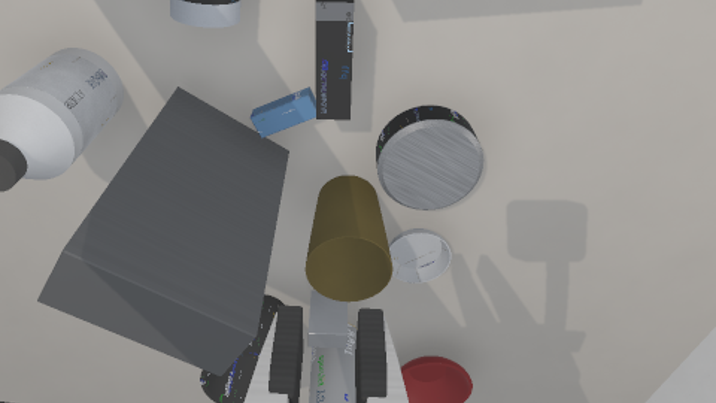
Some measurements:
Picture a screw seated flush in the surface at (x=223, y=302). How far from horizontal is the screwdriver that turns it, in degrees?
0
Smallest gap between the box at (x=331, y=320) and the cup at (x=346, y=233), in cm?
8.2
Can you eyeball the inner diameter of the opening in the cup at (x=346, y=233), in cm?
6.5
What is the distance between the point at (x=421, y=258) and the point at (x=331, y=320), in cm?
10.5
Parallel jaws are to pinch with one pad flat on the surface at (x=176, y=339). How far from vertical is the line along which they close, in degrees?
0
